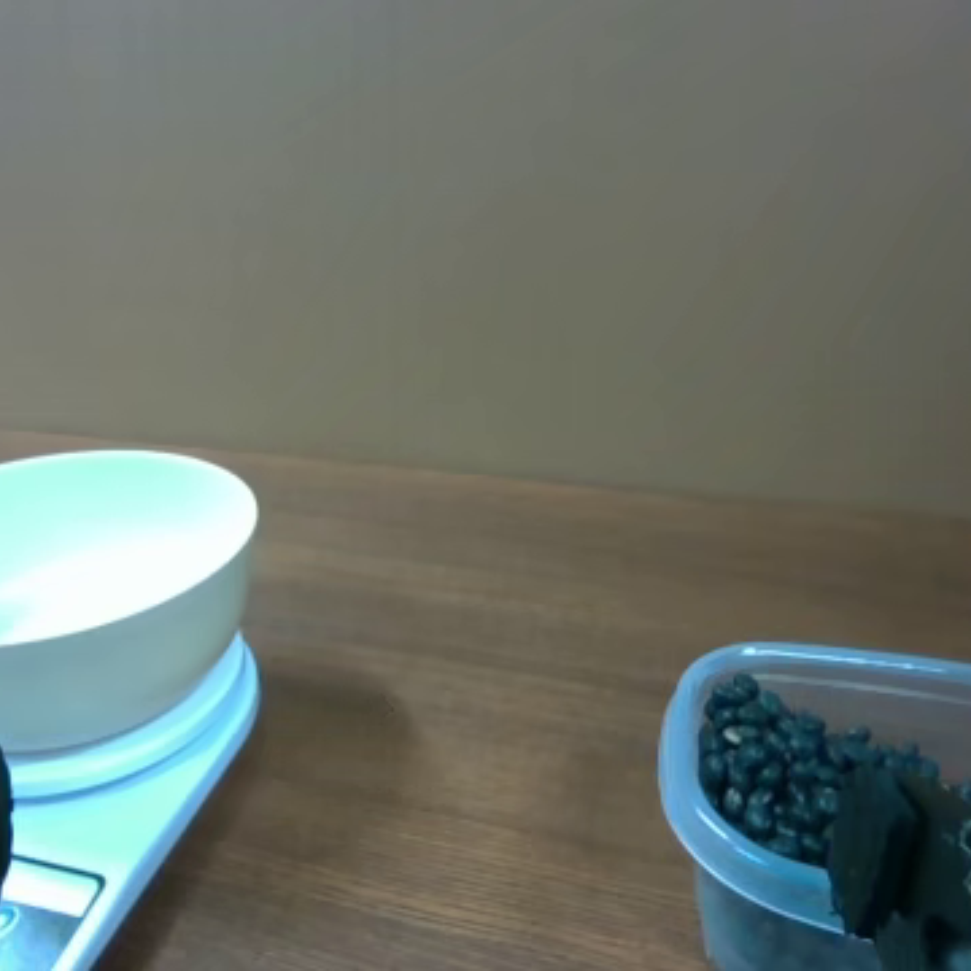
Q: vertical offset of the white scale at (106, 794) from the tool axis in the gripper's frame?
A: 17 centimetres down
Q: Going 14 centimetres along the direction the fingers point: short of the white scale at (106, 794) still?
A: yes
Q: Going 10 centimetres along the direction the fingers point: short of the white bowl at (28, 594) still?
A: yes
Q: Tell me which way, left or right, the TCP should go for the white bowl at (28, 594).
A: left
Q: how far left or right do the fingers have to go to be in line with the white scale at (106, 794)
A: 12 centimetres to the left
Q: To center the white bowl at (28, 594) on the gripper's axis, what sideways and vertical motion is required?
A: 19 centimetres to the left, then 14 centimetres down
